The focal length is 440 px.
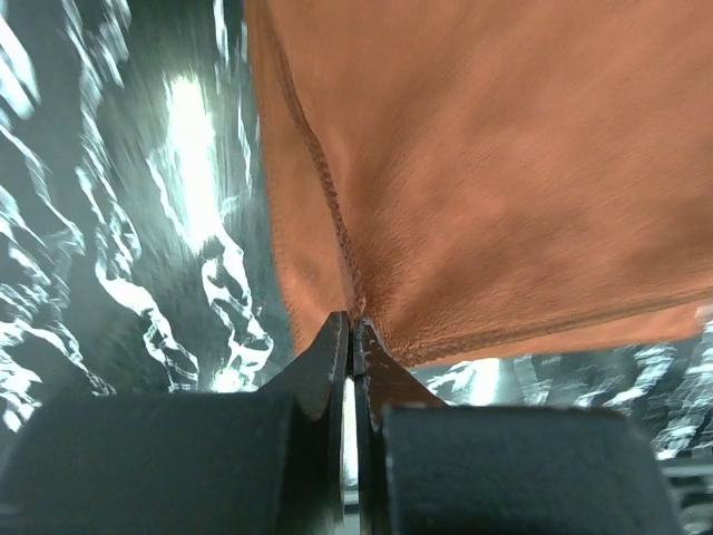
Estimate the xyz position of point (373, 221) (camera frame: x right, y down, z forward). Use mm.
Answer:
(8, -25, 217)

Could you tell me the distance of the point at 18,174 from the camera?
207 millimetres

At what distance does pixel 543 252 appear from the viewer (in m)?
0.240

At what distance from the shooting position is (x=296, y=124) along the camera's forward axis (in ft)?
0.655

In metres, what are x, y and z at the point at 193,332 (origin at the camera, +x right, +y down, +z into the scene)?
(-0.099, 0.037, 0.260)

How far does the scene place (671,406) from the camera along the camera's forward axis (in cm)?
34.5

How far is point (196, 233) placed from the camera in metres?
0.231

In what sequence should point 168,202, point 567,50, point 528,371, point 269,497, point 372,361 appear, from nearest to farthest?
point 269,497 < point 372,361 < point 567,50 < point 168,202 < point 528,371

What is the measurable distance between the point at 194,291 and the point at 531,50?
212 millimetres

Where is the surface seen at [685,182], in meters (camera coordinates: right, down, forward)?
(0.177, -0.048, 0.232)

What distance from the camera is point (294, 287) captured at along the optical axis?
23.8cm

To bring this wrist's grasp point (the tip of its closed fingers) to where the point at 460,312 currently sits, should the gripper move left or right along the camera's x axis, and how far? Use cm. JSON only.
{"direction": "right", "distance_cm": 6.0}

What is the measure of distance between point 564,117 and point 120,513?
23.5 cm

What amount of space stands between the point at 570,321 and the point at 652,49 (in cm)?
14.8

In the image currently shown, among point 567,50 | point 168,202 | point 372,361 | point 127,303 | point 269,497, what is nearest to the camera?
point 269,497

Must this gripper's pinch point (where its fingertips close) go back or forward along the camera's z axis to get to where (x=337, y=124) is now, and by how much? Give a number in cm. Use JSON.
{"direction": "forward", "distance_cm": 5.0}

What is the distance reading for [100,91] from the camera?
19.5cm

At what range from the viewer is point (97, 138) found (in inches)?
8.03

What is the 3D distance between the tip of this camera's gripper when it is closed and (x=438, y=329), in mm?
108

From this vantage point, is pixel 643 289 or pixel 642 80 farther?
pixel 643 289

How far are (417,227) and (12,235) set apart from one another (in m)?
0.207

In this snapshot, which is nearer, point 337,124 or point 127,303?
point 337,124

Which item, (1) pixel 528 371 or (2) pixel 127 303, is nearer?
(2) pixel 127 303

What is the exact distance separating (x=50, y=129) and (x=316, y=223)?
0.131 metres

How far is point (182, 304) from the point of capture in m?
0.250

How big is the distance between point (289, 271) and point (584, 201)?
0.535ft

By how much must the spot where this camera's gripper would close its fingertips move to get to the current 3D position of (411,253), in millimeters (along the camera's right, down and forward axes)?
(30, -29, 78)
